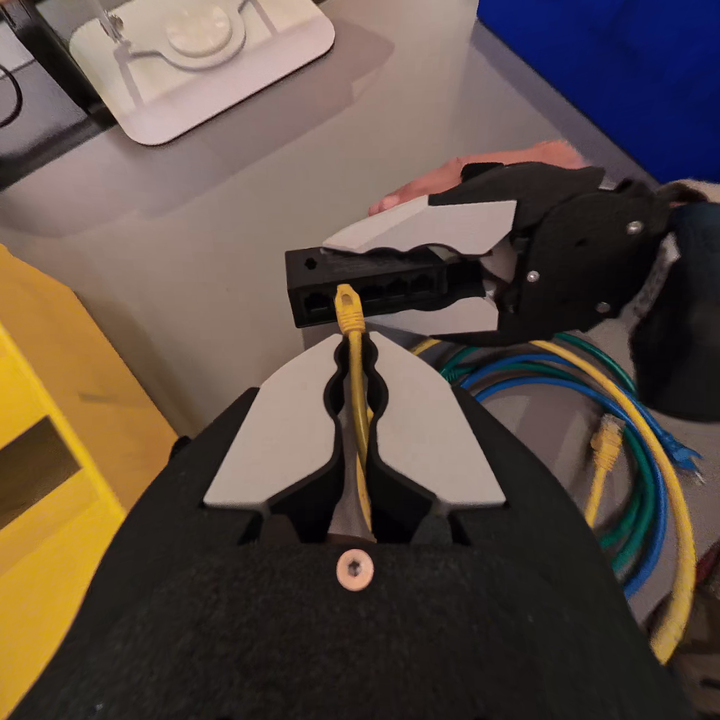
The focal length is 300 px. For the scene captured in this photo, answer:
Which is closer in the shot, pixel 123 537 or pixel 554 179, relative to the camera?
pixel 123 537

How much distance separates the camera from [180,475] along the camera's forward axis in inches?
2.68

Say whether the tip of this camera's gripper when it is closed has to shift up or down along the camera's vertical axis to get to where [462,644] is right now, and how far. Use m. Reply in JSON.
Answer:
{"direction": "down", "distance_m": 0.049}

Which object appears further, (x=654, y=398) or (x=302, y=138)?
(x=302, y=138)

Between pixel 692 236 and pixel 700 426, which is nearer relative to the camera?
pixel 692 236

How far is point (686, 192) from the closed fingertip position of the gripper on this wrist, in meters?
0.209

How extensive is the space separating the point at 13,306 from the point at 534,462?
246 mm

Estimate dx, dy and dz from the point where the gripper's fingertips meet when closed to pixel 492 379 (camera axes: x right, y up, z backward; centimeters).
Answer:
(10.5, -2.5, -9.3)

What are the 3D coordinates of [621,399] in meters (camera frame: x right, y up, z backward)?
(0.180, -0.027, -0.208)

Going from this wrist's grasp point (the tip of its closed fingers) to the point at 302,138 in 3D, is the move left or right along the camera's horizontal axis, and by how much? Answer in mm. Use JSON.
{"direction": "left", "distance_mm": 52}

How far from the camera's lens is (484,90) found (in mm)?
291

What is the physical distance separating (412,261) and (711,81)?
25.9cm

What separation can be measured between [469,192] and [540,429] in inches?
7.05

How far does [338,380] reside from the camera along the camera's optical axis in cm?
9.8

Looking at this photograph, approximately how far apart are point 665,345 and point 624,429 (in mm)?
166

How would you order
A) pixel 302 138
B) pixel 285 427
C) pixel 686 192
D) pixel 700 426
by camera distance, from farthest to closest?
pixel 302 138 > pixel 700 426 > pixel 686 192 > pixel 285 427

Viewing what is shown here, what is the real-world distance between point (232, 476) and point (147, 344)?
0.746 feet

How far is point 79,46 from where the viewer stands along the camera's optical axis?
294mm

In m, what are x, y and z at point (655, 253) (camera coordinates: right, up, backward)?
(0.138, 0.049, -0.140)

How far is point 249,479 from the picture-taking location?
6.7 centimetres

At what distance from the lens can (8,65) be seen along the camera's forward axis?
0.295 metres

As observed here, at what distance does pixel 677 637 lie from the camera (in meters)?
0.158

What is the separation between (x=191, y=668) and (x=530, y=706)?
0.141ft

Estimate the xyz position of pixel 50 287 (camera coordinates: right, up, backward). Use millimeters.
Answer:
(-221, 51, -215)

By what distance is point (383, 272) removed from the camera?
6.28 inches

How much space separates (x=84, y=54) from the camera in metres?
0.292

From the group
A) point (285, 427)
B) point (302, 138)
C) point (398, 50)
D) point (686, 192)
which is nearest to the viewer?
point (285, 427)
